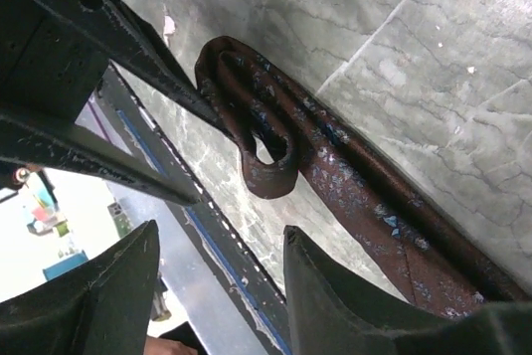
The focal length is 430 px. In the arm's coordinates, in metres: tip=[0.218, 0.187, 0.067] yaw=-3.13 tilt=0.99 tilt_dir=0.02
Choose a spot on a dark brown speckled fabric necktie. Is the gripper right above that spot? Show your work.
Dark brown speckled fabric necktie: at (445, 275)
Going straight down, the gripper lands at: (324, 175)
Offset right in the image ≈ 0.055 m
Offset up in the image ≈ 0.003 m
Image right, in the arm's axes = (cos(yaw), sin(yaw)) = (cos(-3.13), sin(-3.13)) = (-1.000, -0.012)
Image up, in the arm's axes = (-sin(yaw), cos(yaw)) = (0.012, -1.000)
Move = offset right × image right + offset up × image up = 0.055 × (-1.000, -0.012) + 0.003 × (0.012, -1.000) = (-0.055, -0.004) m
New position = tip + move = (0.218, 0.187) + (-0.055, -0.004) = (0.163, 0.183) m
Length of the move = √((-0.055)² + (-0.004)²) = 0.055 m
Lined up (within 0.02 m)? 0.055 ≥ 0.02, so no
